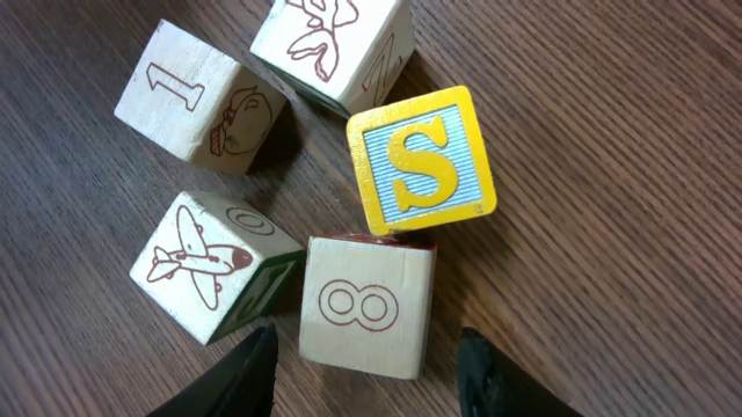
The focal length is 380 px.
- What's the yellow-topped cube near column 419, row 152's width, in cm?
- roughly 2.9 centimetres
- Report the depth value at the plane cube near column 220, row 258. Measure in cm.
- 9.6 centimetres.
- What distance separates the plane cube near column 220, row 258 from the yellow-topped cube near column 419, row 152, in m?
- About 0.057 metres, straight-line.
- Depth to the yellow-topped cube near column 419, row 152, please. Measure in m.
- About 0.086 metres from the camera.
